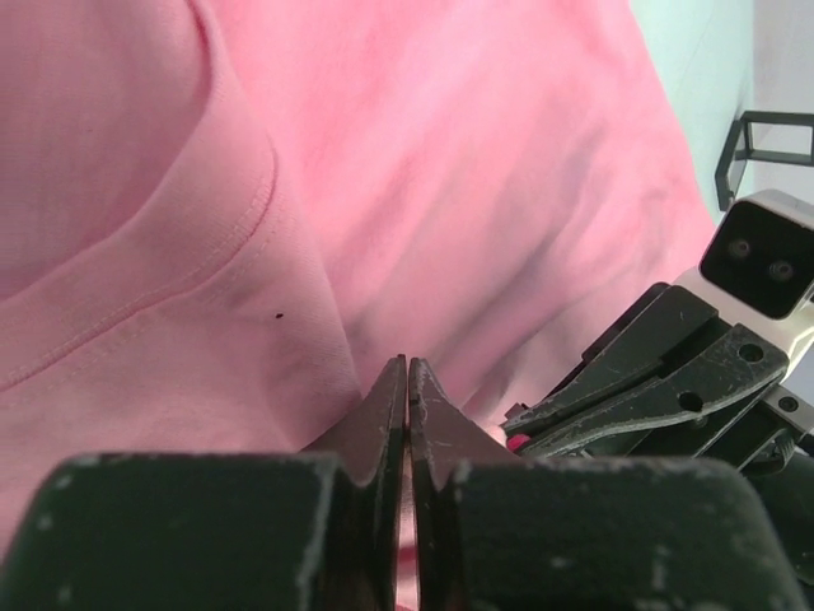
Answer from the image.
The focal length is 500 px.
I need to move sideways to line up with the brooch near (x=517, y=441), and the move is 1.3 in right.
